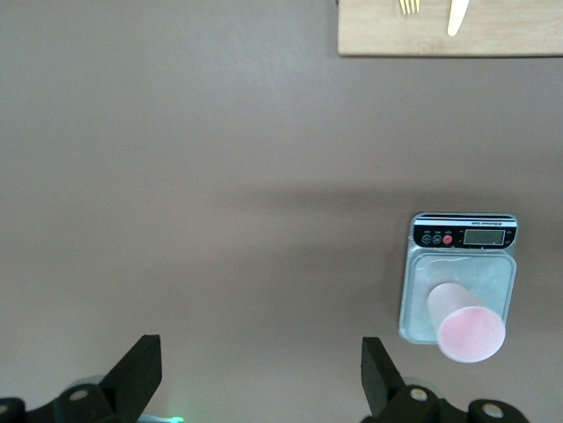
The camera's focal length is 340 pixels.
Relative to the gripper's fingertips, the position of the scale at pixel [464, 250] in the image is higher.
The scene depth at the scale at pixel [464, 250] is 47.0cm.
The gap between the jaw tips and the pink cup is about 34.0cm.
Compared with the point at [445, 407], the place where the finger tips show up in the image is higher.
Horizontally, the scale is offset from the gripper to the right.
